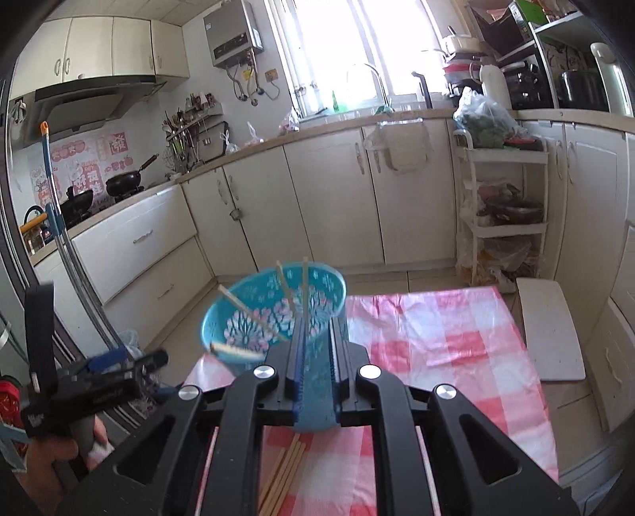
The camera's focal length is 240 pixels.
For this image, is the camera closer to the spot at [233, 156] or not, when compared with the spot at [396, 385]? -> No.
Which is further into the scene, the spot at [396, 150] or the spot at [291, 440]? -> The spot at [396, 150].
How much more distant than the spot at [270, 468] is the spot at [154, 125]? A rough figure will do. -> 124 cm.
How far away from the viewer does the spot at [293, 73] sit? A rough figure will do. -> 127 cm.
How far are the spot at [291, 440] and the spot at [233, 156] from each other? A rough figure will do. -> 122 cm.
